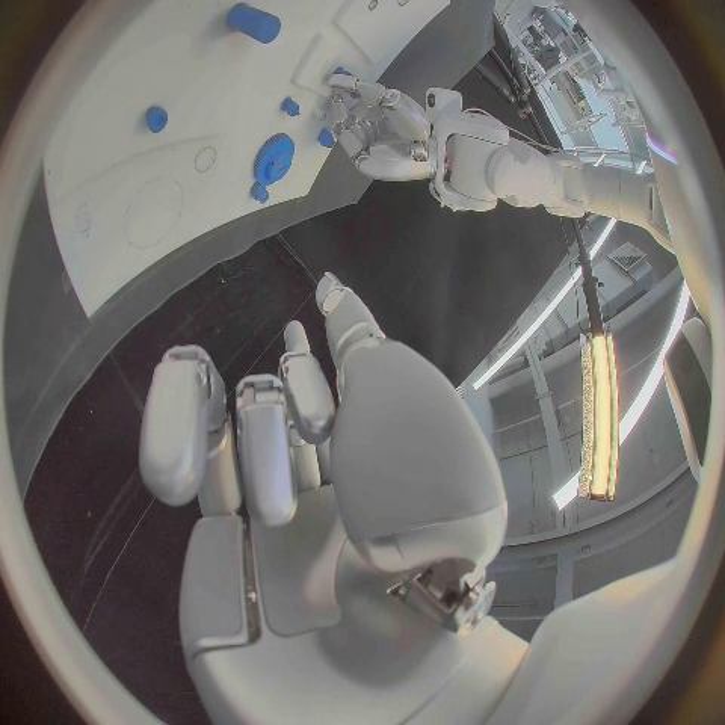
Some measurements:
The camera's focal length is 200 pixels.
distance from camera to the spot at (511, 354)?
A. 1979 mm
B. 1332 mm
A
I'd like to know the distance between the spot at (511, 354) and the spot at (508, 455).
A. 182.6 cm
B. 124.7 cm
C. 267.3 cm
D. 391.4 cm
B
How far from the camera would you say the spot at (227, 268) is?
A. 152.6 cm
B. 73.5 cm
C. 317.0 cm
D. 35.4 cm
B
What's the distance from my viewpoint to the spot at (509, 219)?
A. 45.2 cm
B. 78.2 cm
B
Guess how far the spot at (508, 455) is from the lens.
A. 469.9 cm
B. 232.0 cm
B
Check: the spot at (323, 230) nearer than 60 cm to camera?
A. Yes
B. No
B
